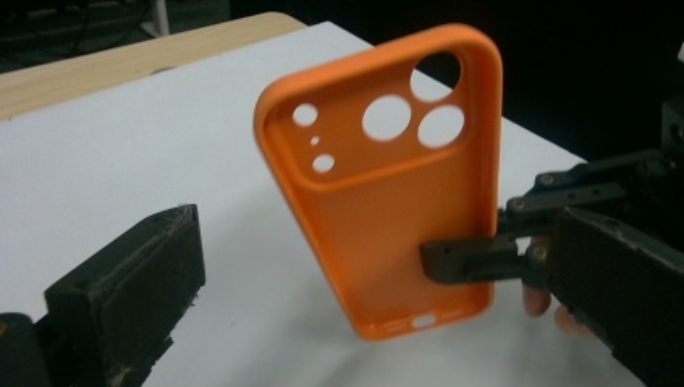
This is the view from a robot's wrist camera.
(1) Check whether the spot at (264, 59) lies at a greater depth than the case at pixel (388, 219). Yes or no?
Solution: Yes
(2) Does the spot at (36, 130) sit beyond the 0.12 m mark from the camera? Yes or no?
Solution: Yes
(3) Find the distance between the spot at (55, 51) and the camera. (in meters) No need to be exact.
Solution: About 1.42 m
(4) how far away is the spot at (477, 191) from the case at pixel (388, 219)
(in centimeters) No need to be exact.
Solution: About 4 cm
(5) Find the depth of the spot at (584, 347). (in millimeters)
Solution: About 243 mm
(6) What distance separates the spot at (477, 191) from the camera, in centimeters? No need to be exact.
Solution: About 14 cm
